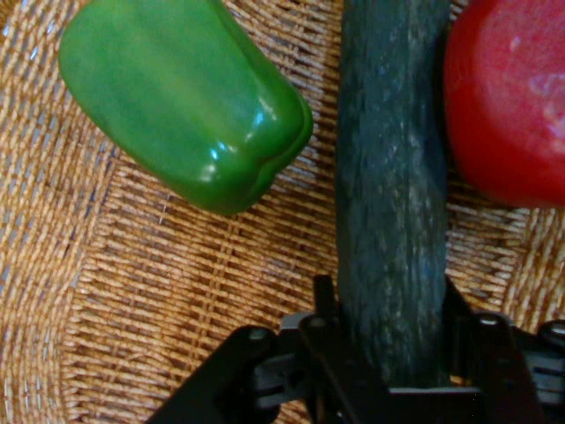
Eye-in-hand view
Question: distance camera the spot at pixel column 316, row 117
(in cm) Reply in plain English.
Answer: The z-distance from the camera to the spot at pixel column 316, row 117 is 23 cm.

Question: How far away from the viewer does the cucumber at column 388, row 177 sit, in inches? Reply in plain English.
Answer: Seen from the camera, the cucumber at column 388, row 177 lies at a depth of 7 in.

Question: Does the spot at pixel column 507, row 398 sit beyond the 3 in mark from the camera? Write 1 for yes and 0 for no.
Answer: 1

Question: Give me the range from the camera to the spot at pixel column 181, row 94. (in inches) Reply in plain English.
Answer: From where the picture was taken, the spot at pixel column 181, row 94 is about 7 in away.

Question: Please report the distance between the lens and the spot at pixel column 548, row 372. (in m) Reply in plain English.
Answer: Along the camera's viewing axis, the spot at pixel column 548, row 372 is 0.13 m out.

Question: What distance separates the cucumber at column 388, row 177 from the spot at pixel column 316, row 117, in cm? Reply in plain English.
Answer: distance from the cucumber at column 388, row 177 to the spot at pixel column 316, row 117 is roughly 7 cm

